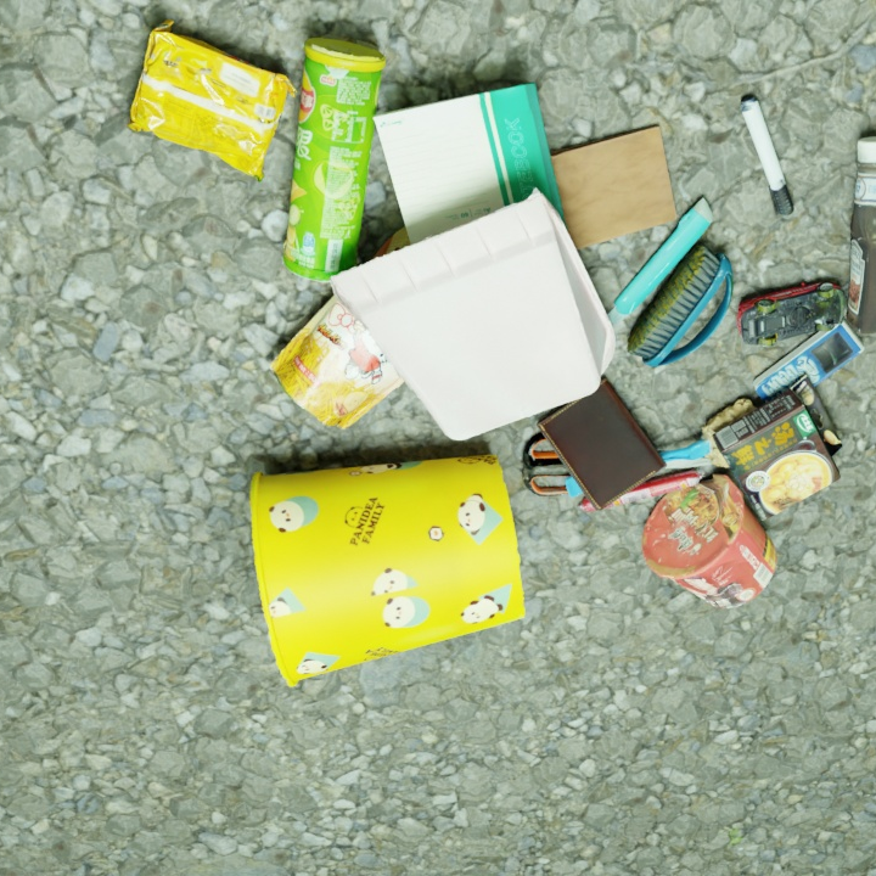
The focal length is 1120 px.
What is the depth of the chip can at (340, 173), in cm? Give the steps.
Edges: (346, 40), (321, 280)
Real size across the line of sight ≈ 22.5 cm
Apparent size = √((346 - 321)² + (280 - 40)²) = 241 px
Distance = focal length · real size / apparent size = 1120 · 22.5 / 241 = 104.6 cm
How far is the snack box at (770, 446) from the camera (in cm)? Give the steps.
Edges: (730, 475), (829, 415)
Real size across the line of sight ≈ 12.8 cm
Apparent size = √((829 - 730)² + (475 - 415)²) = 116 px
Distance = focal length · real size / apparent size = 1120 · 12.8 / 116 = 123.6 cm
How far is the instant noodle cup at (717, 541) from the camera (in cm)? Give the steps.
Edges: (671, 491), (741, 604)
Real size across the line of sight ≈ 15.5 cm
Apparent size = √((741 - 671)² + (604 - 491)²) = 133 px
Distance = focal length · real size / apparent size = 1120 · 15.5 / 133 = 130.5 cm
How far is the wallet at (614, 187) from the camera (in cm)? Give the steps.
Edges: (562, 203), (669, 173)
Real size across the line of sight ≈ 11.1 cm
Apparent size = √((669 - 562)² + (203 - 173)²) = 111 px
Distance = focal length · real size / apparent size = 1120 · 11.1 / 111 = 112.0 cm
